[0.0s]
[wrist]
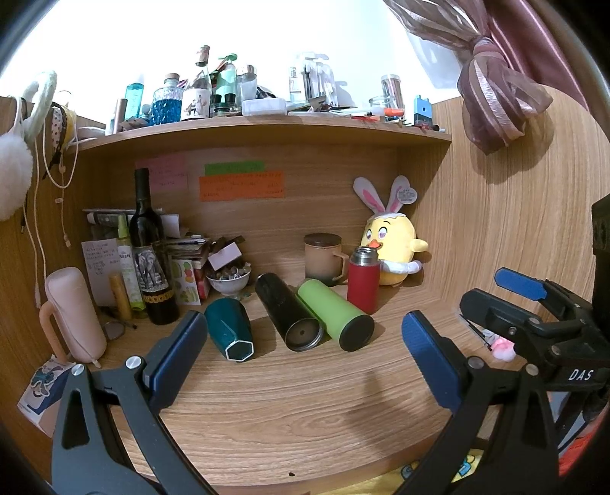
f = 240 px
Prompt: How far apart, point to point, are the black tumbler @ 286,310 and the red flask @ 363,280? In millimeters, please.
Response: 152

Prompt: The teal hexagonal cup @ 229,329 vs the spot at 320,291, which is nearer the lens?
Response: teal hexagonal cup @ 229,329

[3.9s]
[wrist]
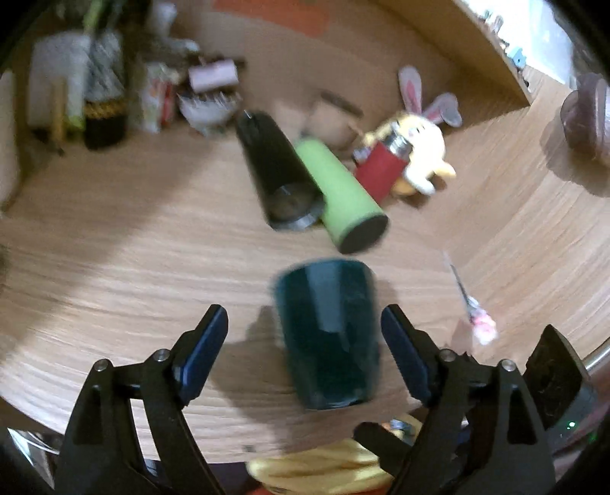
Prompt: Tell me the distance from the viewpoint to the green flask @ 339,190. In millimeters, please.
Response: 251

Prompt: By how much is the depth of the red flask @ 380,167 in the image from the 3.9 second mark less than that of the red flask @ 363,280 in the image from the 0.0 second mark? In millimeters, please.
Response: 120

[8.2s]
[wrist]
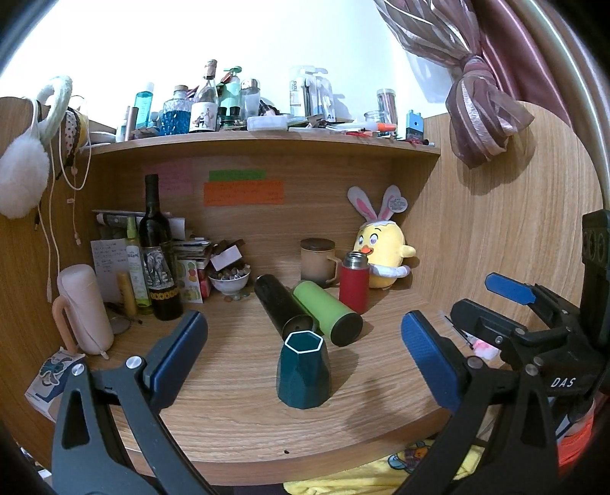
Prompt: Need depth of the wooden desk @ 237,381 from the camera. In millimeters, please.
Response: 288

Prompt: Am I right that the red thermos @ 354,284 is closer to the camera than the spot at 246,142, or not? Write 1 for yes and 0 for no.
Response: 0

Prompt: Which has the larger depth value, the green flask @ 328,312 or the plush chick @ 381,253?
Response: plush chick

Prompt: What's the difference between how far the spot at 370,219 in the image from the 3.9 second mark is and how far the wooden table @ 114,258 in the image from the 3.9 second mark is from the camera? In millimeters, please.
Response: 88

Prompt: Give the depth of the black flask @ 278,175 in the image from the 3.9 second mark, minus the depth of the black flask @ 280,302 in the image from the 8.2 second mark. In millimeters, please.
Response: -194

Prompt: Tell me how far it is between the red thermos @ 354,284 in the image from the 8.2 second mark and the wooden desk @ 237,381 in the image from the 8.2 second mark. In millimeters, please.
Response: 285

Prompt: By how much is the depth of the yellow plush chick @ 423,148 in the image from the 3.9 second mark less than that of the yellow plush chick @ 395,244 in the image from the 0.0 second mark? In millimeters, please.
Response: 135

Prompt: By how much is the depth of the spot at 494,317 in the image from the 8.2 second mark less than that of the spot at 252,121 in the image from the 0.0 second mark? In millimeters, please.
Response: 212

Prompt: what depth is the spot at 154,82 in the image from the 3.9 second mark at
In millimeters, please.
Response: 216

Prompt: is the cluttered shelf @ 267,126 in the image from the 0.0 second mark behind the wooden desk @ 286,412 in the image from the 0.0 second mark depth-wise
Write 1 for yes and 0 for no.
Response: 1

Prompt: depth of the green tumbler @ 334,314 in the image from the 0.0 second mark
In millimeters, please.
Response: 351

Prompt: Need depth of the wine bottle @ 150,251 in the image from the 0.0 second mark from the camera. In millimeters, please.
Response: 346

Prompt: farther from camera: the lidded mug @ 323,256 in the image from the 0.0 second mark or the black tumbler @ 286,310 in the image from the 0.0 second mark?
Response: lidded mug

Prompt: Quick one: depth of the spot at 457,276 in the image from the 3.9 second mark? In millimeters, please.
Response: 370

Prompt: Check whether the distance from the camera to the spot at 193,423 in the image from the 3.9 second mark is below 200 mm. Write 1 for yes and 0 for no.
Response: 1

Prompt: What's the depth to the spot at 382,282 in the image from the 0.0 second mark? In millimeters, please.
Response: 526

